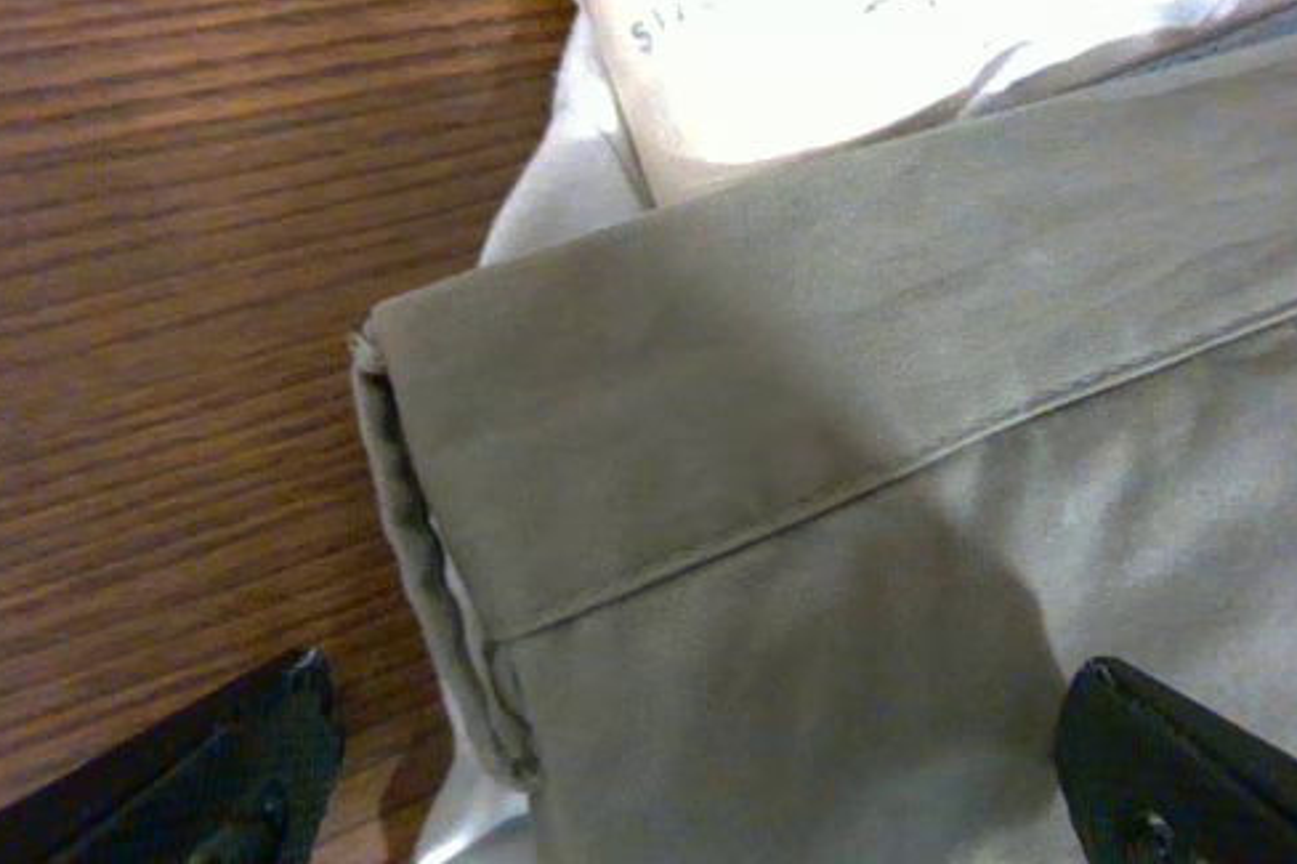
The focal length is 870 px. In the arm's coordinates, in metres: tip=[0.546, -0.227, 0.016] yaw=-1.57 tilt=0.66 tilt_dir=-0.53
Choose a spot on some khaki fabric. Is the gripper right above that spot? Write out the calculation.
Khaki fabric: pixel (1064, 386)
Going straight down, the gripper lands at: (697, 699)
Offset right in the picture ≈ 0.042 m
Offset up in the picture ≈ 0.036 m
Picture right, in the arm's axes = (cos(yaw), sin(yaw)) = (cos(-1.57), sin(-1.57)) = (0.001, -1.000)
Picture up, in the arm's axes = (-sin(yaw), cos(yaw)) = (1.000, 0.001)
Move = offset right * picture right + offset up * picture up = 0.042 * (0.001, -1.000) + 0.036 * (1.000, 0.001) = (0.036, -0.042) m
New position = tip + move = (0.546, -0.227) + (0.036, -0.042) = (0.582, -0.269) m
Length of the move = sqrt(0.036^2 + (-0.042)^2) = 0.055 m
Lined up (within 0.02 m)? 0.055 >= 0.02, so no
